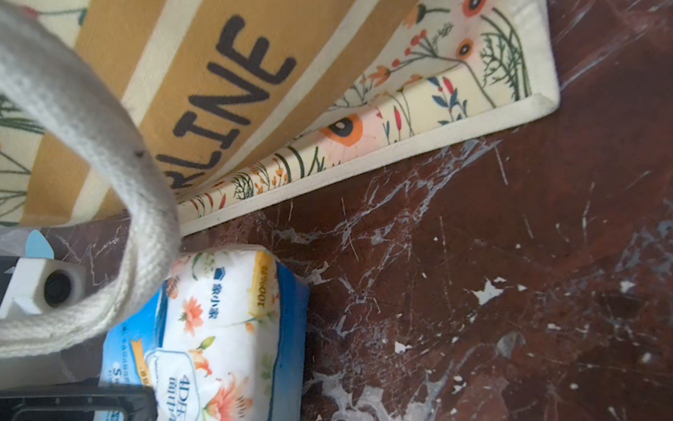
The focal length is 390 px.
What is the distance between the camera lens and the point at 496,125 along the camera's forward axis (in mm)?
198

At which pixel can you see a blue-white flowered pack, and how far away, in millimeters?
[218, 406], 160 millimeters

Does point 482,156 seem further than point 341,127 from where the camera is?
No

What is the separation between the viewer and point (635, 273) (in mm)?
143

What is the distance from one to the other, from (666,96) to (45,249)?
2.218ft

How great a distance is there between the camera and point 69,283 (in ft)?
0.81

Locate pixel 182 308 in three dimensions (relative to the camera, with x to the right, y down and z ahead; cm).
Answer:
(-7.4, 4.4, 18.4)

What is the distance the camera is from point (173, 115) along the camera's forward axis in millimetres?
157

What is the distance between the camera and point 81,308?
0.13m

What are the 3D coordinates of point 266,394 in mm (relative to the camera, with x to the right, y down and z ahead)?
(-32, 78, 170)

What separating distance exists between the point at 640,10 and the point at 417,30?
0.10m

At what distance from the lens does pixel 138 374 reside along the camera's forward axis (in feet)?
0.62

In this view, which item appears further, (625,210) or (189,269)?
(189,269)

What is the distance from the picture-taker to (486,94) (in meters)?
0.20

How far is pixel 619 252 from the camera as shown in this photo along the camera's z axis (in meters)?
0.15

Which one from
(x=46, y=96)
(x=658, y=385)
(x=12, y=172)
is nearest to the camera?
(x=46, y=96)

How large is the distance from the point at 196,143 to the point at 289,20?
6.2cm

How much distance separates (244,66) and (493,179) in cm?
12.5
